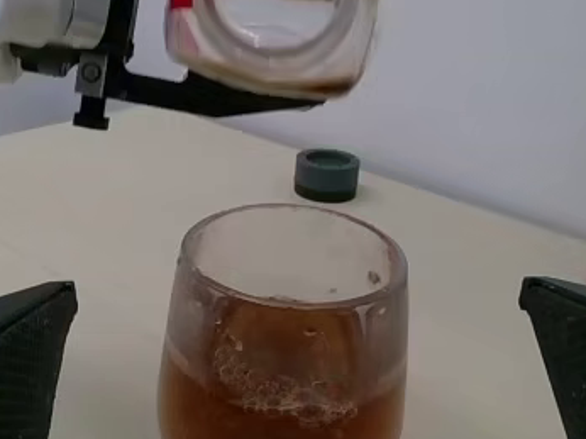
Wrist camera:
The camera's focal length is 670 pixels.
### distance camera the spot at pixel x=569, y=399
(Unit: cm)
9.4

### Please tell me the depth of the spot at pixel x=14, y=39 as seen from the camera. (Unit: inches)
6.8

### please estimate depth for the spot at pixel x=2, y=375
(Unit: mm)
70

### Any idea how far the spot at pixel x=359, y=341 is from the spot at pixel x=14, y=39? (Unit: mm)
119

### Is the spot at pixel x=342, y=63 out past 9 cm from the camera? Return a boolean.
True

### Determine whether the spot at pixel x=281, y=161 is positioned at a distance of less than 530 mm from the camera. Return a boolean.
False

